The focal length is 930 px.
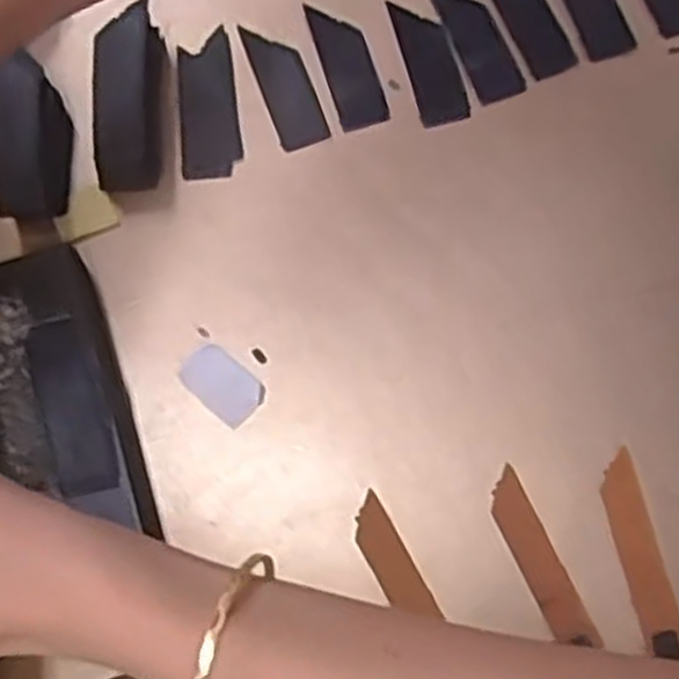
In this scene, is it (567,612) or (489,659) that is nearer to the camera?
(489,659)

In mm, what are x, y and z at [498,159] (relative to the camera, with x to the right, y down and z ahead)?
(71, -79, 413)

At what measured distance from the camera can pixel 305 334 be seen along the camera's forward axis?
0.397 meters

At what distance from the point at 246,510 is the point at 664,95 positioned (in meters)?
0.261

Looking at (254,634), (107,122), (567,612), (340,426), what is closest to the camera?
(254,634)

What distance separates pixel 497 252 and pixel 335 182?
0.080 meters

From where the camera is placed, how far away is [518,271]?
39.4cm

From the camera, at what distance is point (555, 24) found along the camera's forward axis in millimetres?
435

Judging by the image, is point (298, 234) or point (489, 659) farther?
point (298, 234)

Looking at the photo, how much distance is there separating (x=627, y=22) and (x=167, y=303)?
0.809ft

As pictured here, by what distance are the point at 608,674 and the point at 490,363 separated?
0.548 feet

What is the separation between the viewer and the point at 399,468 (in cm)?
38.0

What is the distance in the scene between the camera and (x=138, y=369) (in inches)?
15.81

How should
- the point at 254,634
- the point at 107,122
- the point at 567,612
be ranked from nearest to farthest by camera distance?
1. the point at 254,634
2. the point at 567,612
3. the point at 107,122

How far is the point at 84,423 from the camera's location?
1.237ft

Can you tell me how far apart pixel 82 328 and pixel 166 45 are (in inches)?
5.83

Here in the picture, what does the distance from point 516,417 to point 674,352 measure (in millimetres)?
73

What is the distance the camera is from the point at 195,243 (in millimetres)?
418

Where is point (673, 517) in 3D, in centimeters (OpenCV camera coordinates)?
(13.6, 7.2, 36.4)

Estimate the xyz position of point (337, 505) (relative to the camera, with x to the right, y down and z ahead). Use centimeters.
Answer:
(-0.1, 7.0, 38.3)

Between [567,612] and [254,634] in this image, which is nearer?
[254,634]

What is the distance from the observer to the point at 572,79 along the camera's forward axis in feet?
1.398

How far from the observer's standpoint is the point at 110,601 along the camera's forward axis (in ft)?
0.751
